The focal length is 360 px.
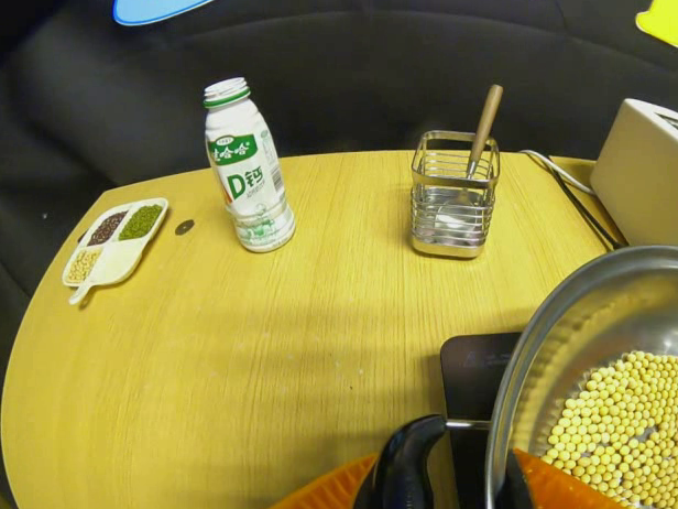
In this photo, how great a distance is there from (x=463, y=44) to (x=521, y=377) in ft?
1.845

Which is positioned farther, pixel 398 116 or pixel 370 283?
pixel 398 116

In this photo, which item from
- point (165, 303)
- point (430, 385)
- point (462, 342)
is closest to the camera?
point (462, 342)

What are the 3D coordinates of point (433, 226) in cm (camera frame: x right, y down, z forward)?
(8.6, -3.1, 31.9)

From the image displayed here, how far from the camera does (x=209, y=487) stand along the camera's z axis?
20.2 centimetres

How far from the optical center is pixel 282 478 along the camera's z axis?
20.3 centimetres

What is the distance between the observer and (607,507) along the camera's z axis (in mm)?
53

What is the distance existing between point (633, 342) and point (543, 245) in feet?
0.606

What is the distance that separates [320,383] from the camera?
10.15 inches

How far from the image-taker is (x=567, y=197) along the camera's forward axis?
0.393m

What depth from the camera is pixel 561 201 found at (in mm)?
387

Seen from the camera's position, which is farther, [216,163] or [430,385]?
[216,163]

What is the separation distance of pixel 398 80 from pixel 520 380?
0.545 metres

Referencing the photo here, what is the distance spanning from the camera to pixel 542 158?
45.8 cm

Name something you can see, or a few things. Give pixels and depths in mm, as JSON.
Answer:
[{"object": "pot", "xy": [671, 378], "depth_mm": 144}]

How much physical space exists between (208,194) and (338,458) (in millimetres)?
437

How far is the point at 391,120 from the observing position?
56.5 centimetres

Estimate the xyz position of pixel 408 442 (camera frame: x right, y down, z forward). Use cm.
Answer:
(2.2, 7.7, 10.9)
